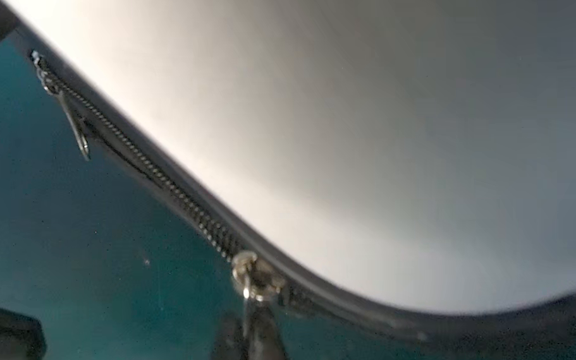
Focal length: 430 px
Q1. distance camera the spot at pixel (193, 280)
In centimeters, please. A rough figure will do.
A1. 22

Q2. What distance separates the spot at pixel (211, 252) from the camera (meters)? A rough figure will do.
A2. 0.22

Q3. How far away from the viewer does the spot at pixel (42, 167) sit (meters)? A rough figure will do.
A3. 0.26

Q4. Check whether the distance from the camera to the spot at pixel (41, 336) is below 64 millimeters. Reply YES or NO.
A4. NO

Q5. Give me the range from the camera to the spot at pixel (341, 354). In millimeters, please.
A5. 194

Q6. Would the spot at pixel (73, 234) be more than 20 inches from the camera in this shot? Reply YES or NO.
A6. NO

